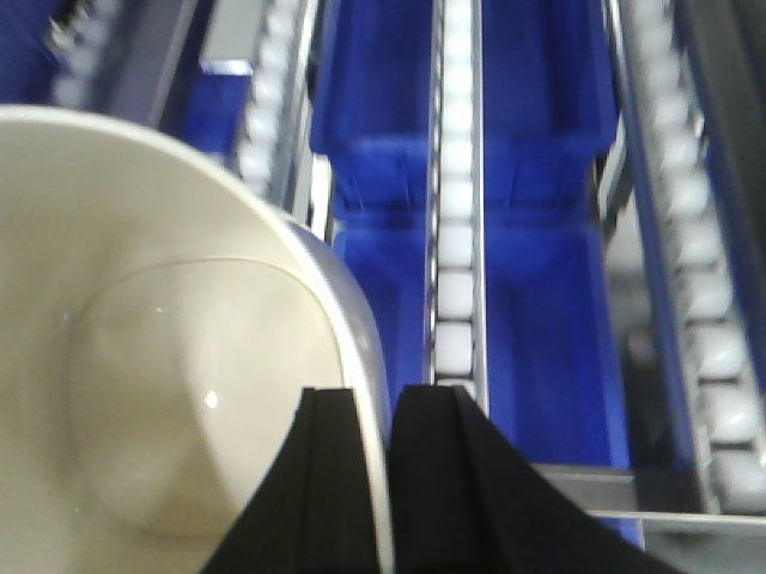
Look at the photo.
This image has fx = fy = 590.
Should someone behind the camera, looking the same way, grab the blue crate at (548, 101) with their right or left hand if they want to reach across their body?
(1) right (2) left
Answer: (2) left
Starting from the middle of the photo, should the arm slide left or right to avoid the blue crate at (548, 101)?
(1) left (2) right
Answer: (1) left
